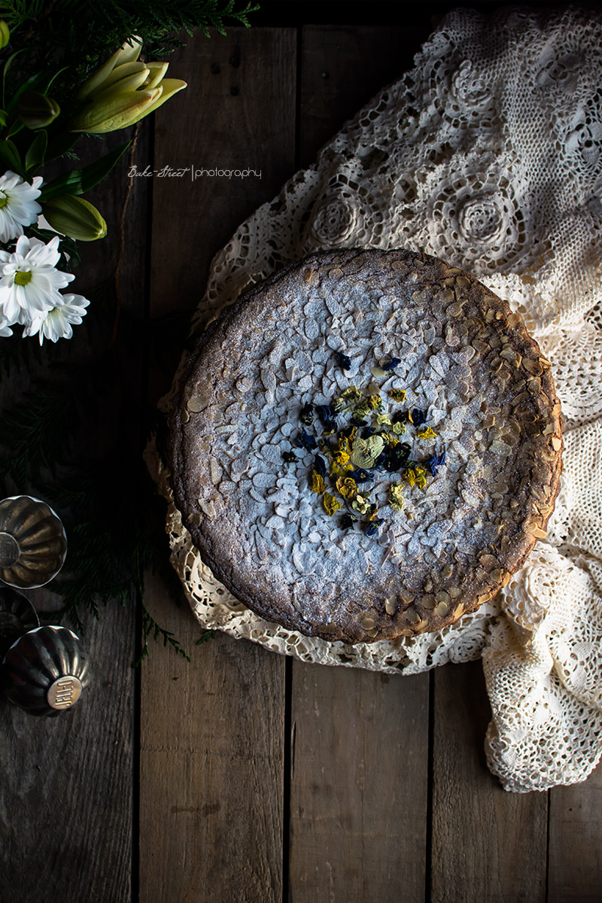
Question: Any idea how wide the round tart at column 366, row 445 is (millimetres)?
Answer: 251 mm

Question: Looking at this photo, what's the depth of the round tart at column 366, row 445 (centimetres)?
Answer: 64.3 cm

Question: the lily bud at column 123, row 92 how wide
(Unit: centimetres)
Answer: 3.5 cm

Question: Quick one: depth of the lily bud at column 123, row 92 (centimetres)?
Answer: 53.0 cm

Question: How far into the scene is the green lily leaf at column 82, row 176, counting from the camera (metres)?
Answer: 0.573 m

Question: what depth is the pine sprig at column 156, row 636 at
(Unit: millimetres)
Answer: 765 mm

